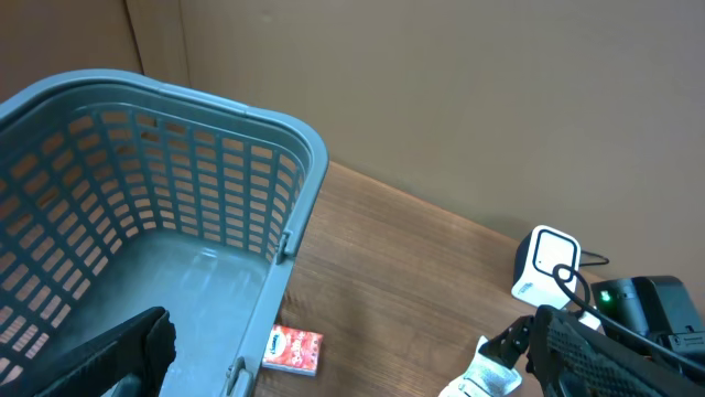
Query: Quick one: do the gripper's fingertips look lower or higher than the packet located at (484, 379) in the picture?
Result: higher
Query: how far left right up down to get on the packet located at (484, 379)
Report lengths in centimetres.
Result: right 15.6, down 30.7
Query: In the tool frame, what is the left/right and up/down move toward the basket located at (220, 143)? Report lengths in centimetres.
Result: left 15.3, down 5.1
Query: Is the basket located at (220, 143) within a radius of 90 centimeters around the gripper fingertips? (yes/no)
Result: yes
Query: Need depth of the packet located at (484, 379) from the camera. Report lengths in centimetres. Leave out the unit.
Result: 42.3
